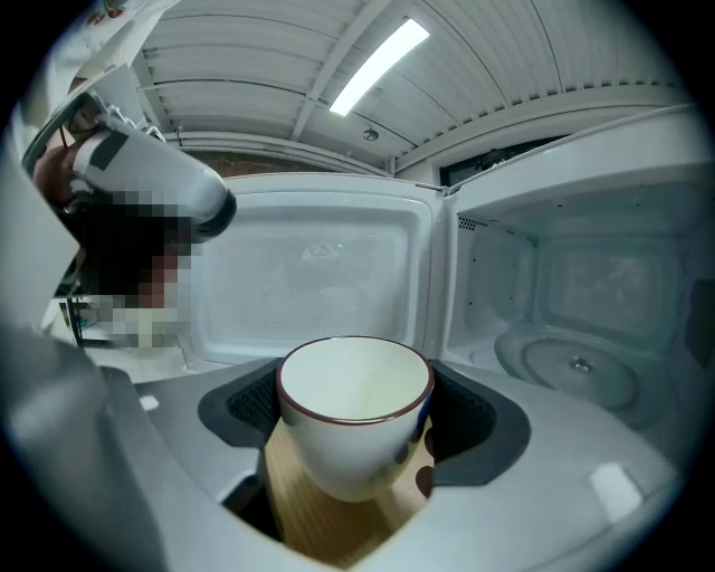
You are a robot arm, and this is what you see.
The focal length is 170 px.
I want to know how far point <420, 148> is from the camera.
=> The camera is 2.356 meters from point <420, 148>.
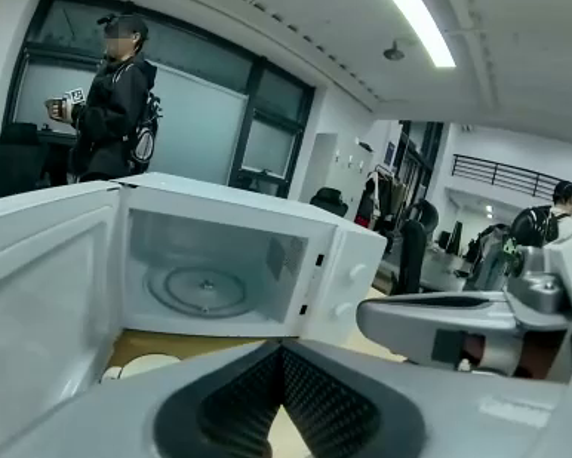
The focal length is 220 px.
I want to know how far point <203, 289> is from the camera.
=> The camera is 0.437 meters from point <203, 289>.
